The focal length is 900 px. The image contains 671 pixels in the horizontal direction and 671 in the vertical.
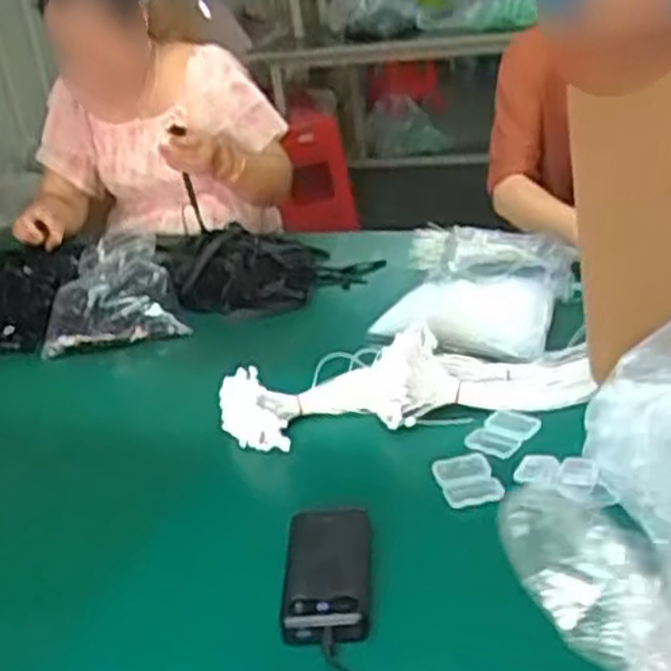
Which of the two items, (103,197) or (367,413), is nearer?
(367,413)

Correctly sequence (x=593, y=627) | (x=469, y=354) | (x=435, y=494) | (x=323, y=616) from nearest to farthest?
(x=593, y=627)
(x=323, y=616)
(x=435, y=494)
(x=469, y=354)

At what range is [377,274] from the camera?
4.993ft

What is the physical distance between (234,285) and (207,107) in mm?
591

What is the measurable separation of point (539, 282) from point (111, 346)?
63.1cm

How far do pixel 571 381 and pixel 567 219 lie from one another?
51.1 centimetres

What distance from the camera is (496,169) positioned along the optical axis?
1.615 meters

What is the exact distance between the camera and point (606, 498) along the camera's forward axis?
2.699 ft

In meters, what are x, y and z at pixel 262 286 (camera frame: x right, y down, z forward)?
(-0.114, -0.074, 1.432)

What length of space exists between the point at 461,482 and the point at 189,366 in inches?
23.20

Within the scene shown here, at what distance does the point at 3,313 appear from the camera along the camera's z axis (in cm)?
143.7

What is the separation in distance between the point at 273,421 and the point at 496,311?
0.342m

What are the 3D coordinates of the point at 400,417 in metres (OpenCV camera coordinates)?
(0.073, 0.094, 1.014)

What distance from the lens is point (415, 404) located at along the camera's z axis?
1.017 meters

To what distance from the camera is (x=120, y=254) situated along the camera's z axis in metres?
1.512

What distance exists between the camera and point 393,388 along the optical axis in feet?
3.350

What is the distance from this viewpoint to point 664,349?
934 millimetres

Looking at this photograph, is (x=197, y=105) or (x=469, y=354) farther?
(x=197, y=105)

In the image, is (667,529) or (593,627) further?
(667,529)

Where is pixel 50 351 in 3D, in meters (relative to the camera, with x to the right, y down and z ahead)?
(-0.426, 0.026, 1.362)

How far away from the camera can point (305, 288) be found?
149.2 cm

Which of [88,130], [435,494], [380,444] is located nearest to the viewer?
[435,494]

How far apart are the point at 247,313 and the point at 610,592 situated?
1.014 metres
